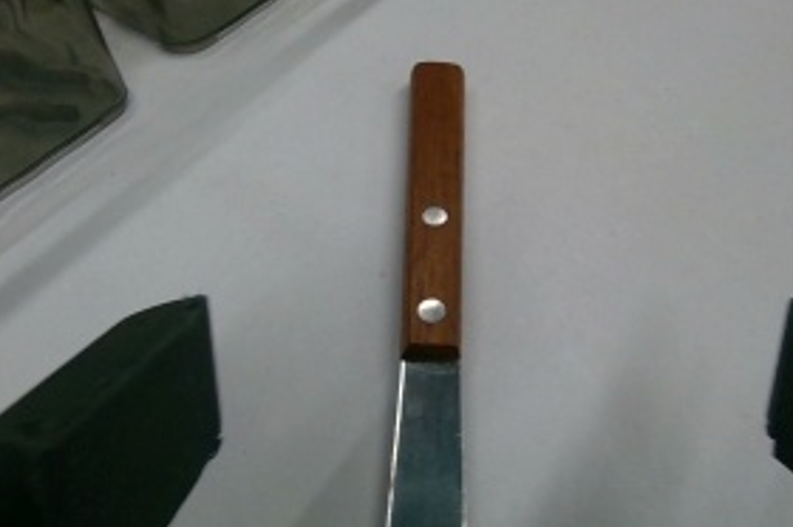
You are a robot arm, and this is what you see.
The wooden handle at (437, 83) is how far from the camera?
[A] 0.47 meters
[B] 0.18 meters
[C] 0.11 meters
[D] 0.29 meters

B

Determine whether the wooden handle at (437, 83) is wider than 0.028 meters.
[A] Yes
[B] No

B

